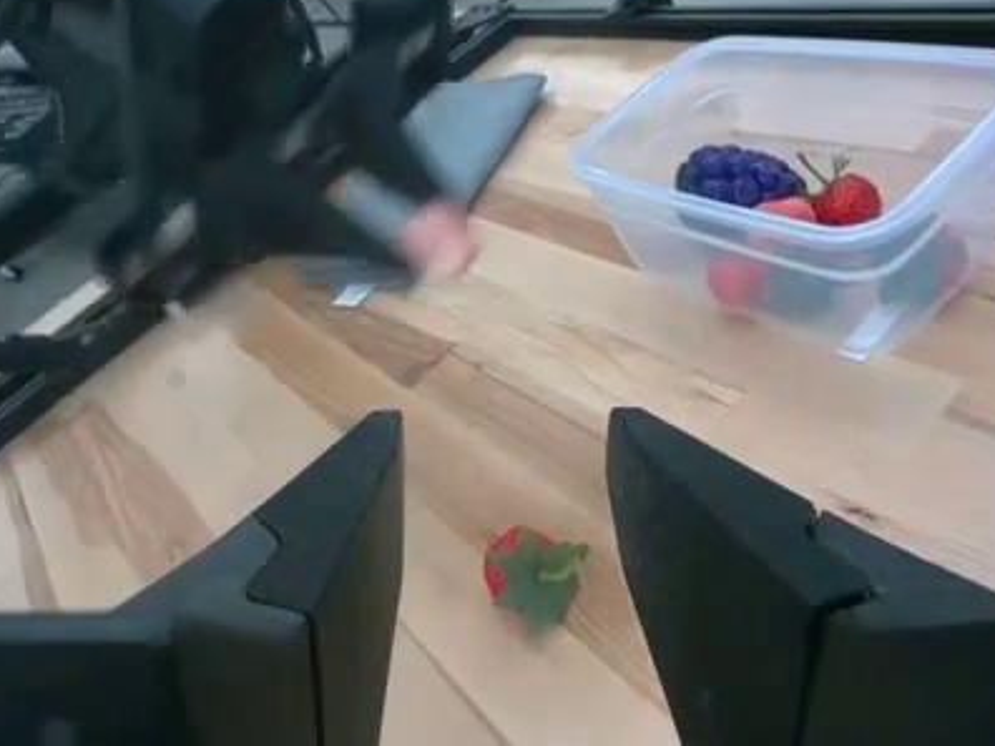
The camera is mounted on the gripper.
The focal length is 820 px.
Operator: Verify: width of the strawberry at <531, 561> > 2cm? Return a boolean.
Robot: true
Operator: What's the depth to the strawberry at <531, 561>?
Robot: 31.7cm
